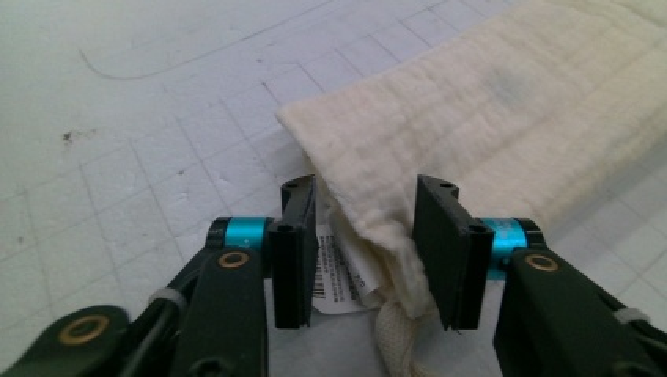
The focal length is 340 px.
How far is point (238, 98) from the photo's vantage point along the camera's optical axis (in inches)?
5.77

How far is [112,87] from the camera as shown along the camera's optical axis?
150 millimetres

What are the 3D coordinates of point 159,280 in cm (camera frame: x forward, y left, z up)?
(10.8, 5.5, -2.9)

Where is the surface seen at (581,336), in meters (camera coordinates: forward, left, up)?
(0.049, -0.036, -0.021)

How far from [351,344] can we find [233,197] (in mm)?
64

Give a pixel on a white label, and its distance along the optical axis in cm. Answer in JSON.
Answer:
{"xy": [334, 270], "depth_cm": 9.6}

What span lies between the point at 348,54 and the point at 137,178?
0.105 metres

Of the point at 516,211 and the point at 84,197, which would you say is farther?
the point at 84,197

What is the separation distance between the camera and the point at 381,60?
159 mm

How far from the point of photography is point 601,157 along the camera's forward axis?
12.4 cm

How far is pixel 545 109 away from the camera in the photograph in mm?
124

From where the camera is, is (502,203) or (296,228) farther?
(502,203)

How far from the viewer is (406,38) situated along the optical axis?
0.548 feet

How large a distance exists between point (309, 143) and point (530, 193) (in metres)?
0.069

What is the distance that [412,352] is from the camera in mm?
98

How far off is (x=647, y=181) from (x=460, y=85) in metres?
0.079

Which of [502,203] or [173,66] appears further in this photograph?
[173,66]

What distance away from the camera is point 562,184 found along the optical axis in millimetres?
110
